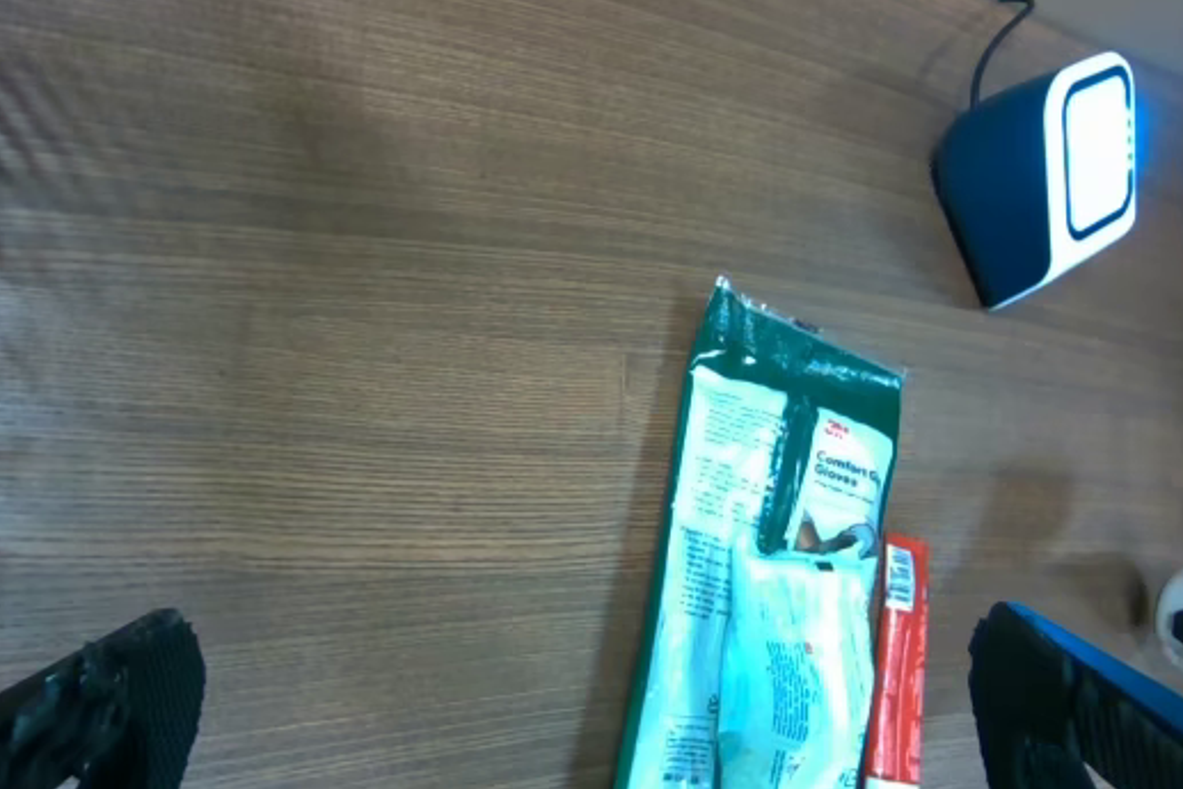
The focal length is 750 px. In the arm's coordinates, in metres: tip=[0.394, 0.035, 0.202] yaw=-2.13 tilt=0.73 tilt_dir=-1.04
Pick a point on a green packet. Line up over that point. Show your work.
Green packet: at (783, 572)
Going straight down, the gripper lands at: (374, 564)
Gap right in the image ≈ 0.167 m
Gap up in the image ≈ -0.003 m
Image right, in the arm's axes = (cos(yaw), sin(yaw)) = (cos(-2.13), sin(-2.13)) = (-0.531, -0.848)
Image up, in the arm's axes = (-sin(yaw), cos(yaw)) = (0.848, -0.531)
Move = gap right × image right + gap up × image up = 0.167 × (-0.531, -0.848) + (-0.003) × (0.848, -0.531) = (-0.091, -0.140) m
Goal = tip + move = (0.394, 0.035) + (-0.091, -0.140) = (0.303, -0.105) m
Length of the move = √((-0.091)² + (-0.140)²) = 0.167 m
Already lined up (within 0.02 m)? 0.167 ≥ 0.02, so no
